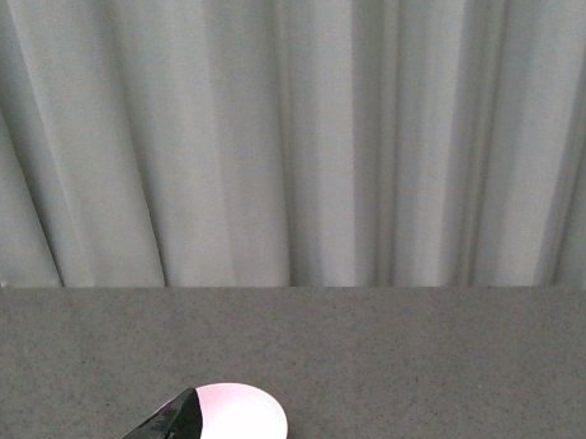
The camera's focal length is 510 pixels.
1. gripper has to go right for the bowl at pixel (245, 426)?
no
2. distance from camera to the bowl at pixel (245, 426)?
I'd estimate 0.469 m.
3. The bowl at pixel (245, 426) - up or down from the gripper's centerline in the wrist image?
Head down to aim at the bowl at pixel (245, 426).
